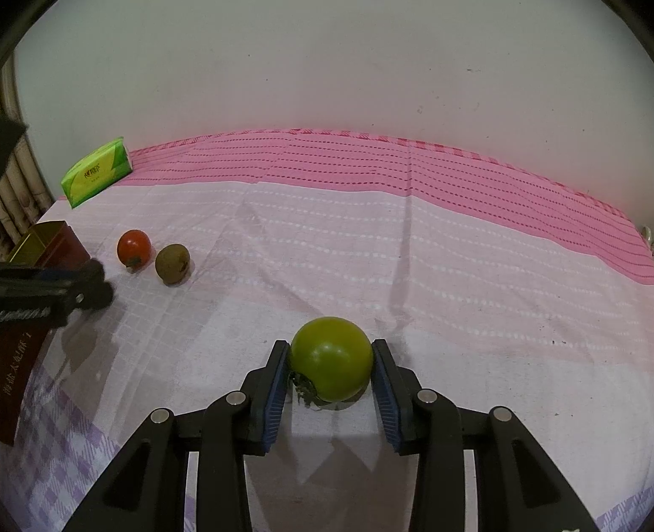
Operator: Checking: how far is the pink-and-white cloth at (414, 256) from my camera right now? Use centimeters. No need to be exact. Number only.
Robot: 17
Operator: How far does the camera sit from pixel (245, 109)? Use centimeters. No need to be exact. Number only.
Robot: 33
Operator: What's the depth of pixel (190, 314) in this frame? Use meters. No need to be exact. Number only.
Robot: 0.14
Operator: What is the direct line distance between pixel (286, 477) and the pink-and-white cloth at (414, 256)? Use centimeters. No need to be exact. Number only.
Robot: 15
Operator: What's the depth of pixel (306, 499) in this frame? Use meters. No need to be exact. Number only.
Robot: 0.08
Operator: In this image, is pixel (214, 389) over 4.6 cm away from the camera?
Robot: yes
